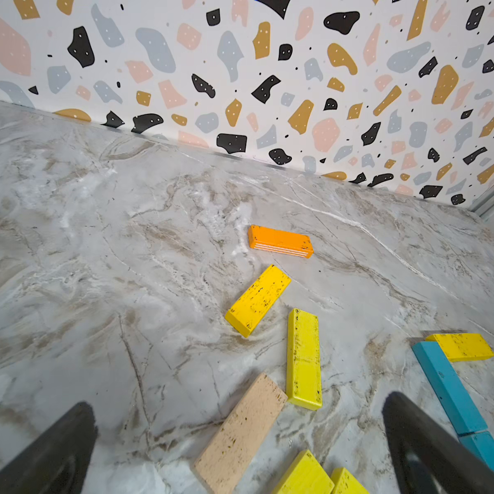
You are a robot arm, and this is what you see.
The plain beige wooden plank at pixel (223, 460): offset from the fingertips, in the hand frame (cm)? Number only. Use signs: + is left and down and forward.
(+0.4, +12.1, +5.2)

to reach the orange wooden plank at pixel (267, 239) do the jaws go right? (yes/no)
yes

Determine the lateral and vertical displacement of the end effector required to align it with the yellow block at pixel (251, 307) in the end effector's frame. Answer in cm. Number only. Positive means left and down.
(-2.3, +8.2)

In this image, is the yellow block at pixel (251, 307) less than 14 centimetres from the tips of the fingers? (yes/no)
no

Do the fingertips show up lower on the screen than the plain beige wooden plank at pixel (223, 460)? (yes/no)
no

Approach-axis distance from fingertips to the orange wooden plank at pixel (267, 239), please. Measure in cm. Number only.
26.3

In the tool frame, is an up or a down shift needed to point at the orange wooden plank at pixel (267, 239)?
down

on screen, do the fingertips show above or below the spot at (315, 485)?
above

